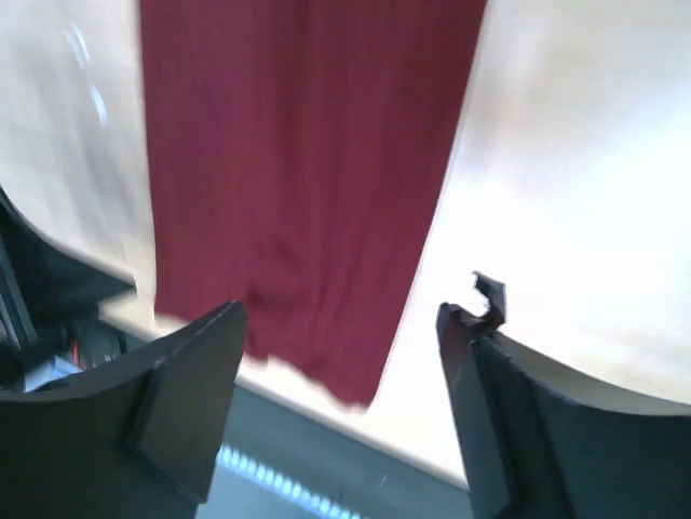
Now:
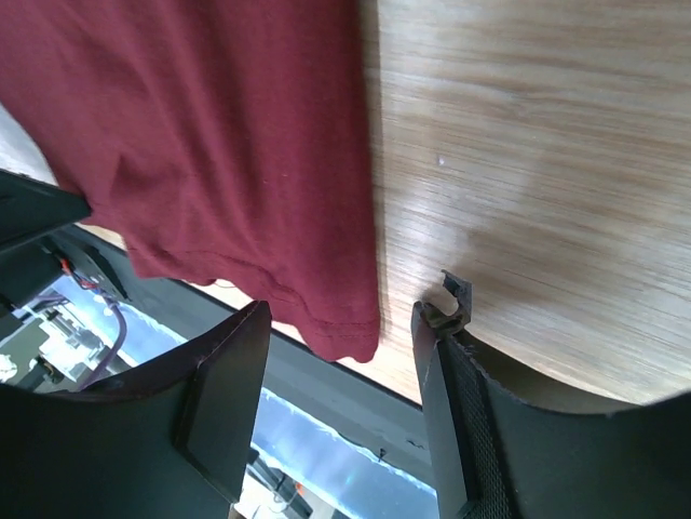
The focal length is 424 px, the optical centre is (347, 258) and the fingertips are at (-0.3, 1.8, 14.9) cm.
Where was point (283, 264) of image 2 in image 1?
[328, 349]
